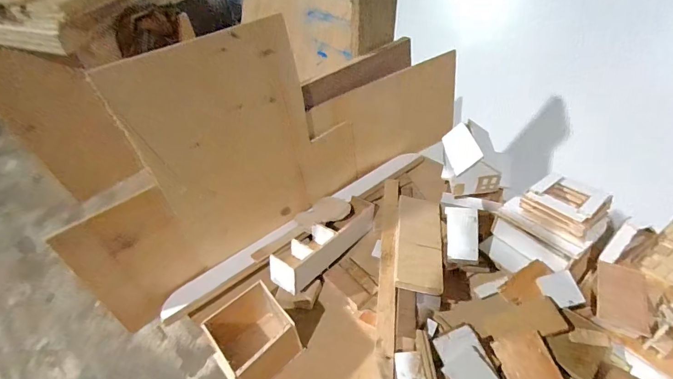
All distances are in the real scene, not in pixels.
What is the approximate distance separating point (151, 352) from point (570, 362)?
4.833 ft

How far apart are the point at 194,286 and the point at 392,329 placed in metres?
0.310

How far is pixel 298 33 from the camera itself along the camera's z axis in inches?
53.87

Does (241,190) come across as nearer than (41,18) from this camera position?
Yes

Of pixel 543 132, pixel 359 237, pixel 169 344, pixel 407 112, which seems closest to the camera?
pixel 359 237

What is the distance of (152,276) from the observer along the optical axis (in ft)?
1.802

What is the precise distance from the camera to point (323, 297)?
55.4 cm

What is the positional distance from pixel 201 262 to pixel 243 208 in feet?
0.369

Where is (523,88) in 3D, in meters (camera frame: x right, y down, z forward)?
(0.551, -0.299, 1.023)

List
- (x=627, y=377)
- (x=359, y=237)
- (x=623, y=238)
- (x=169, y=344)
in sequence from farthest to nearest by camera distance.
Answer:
1. (x=169, y=344)
2. (x=359, y=237)
3. (x=623, y=238)
4. (x=627, y=377)

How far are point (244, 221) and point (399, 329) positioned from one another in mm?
298

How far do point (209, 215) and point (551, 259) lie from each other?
52.1cm

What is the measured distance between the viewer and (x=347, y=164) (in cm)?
68.2

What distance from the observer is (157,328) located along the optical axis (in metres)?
1.442

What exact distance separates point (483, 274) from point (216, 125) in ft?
1.525

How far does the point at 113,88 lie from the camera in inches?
15.18

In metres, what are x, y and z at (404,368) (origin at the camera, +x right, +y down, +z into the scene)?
(0.087, 0.228, 0.450)

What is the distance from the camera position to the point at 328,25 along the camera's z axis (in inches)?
51.91

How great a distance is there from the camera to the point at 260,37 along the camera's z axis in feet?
1.547

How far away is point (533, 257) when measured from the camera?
0.541 meters

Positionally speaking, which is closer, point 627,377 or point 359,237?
point 627,377

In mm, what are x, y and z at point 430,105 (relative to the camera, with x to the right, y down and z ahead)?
(199, -176, 736)

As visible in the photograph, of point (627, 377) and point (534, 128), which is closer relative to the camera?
point (627, 377)
